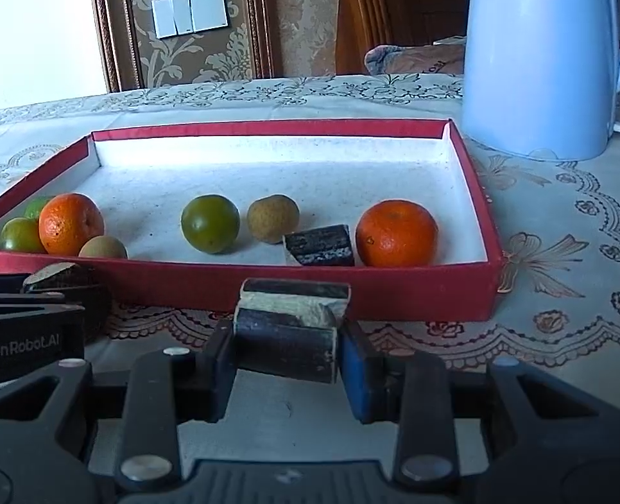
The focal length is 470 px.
From where the picture was taken, point column 404, row 123 is about 0.353m away.
As the crow flies, point column 88, row 156 to point column 387, row 379 is 0.379m.
Point column 191, row 175 and point column 398, row 51 sit about 0.989m from each other.
In this image, the depth of point column 230, row 125 is roughly 0.376m.
From where the picture was taken, point column 495, row 243 is about 0.208m away.
Point column 88, row 156 sits 0.389m from the camera.
Of point column 191, row 175 and point column 387, row 379, the lower depth value goes to point column 387, row 379.
Point column 495, row 243 and point column 404, row 123 sit about 0.174m from each other.
